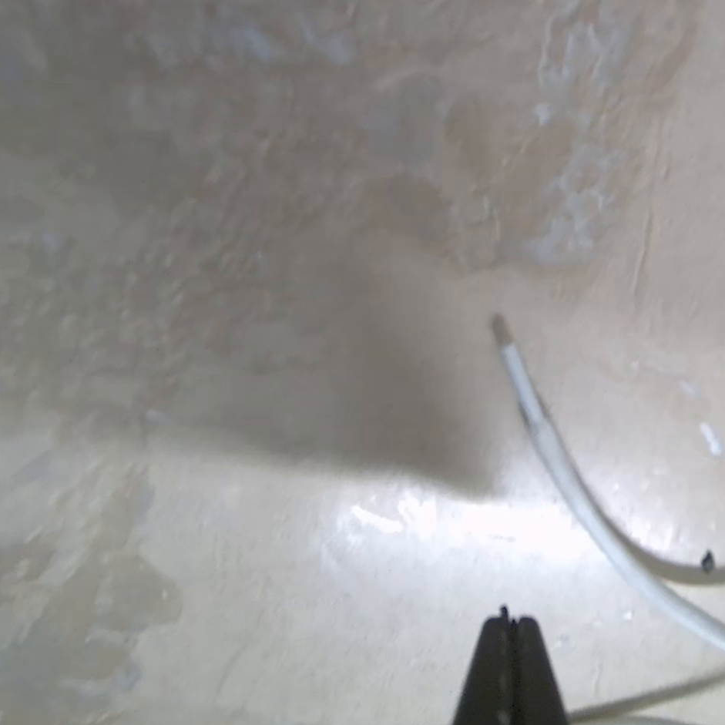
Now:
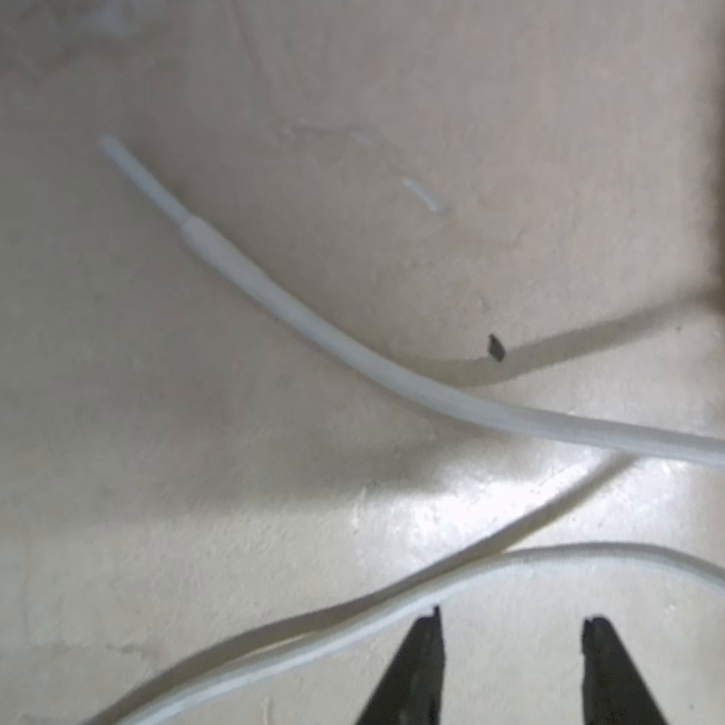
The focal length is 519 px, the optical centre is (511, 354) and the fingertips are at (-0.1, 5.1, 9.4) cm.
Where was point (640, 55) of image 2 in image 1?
out of view
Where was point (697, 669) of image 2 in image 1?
out of view
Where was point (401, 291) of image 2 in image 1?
[659, 502]
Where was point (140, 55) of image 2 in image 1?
[553, 279]
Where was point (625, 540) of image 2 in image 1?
out of view
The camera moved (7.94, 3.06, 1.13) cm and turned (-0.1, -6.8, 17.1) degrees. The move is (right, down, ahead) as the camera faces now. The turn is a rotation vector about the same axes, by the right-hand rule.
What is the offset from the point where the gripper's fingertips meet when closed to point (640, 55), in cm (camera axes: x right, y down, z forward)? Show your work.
In image 1: out of view, so can't triangulate
Depth ~ 9.8 cm
Right of the camera ~ 2.5 cm
Down from the camera ~ -5.3 cm
Offset = (right, down, depth) - fingertips = (2.5, -5.3, 9.8) - (-0.1, 5.1, 9.4) = (2.6, -10.4, 0.4) cm
If I closed now, would that point be between the fingertips? no
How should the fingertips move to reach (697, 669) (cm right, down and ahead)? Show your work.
In image 1: out of view, so can't triangulate
Depth ~ 14.4 cm
Right of the camera ~ 5.2 cm
Down from the camera ~ 8.2 cm
Offset = (right, down, depth) - fingertips = (5.2, 8.2, 14.4) - (-0.1, 5.1, 9.4) = (5.3, 3.1, 5.0) cm
If I closed now, would that point be between the fingertips? no
